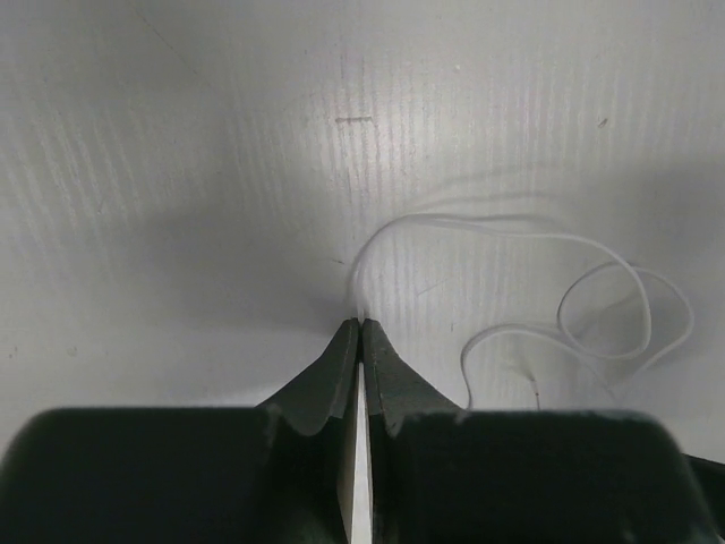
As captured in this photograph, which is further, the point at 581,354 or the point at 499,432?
the point at 581,354

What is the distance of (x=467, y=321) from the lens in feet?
0.52

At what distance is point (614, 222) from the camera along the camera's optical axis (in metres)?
0.16

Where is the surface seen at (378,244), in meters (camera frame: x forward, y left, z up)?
(0.142, -0.004, 0.011)

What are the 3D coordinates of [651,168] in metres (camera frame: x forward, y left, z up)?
(0.154, -0.101, 0.039)

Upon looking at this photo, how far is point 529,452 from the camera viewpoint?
3.2 centimetres

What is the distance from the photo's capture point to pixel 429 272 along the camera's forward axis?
149mm

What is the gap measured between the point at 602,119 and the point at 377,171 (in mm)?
77

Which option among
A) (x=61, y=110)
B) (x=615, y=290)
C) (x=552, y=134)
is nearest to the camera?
(x=61, y=110)

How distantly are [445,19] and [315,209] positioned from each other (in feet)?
0.21

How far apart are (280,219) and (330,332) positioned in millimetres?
41

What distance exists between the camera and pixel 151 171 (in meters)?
0.12

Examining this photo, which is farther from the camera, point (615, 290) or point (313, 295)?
point (615, 290)

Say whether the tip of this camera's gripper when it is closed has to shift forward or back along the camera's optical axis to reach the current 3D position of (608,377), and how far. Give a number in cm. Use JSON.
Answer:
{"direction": "forward", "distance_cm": 3.3}

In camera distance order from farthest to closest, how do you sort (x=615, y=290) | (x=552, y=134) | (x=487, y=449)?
(x=615, y=290) > (x=552, y=134) > (x=487, y=449)

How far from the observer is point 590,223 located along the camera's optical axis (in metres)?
0.16

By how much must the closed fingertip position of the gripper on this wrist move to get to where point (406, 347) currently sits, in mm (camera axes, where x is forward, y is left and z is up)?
(7, -16, -7)

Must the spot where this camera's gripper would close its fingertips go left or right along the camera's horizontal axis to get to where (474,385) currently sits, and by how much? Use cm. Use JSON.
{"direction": "right", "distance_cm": 4.3}

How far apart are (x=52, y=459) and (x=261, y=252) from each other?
4.15 inches

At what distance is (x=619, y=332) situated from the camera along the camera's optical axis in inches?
6.91

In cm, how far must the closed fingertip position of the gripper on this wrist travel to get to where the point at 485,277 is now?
4.7

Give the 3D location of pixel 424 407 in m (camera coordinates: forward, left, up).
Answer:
(0.078, -0.010, -0.023)

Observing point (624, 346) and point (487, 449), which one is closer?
point (487, 449)

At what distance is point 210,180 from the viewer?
12.5 cm

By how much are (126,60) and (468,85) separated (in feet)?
0.31

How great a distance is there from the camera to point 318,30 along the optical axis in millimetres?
118

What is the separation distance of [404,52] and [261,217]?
0.204 ft
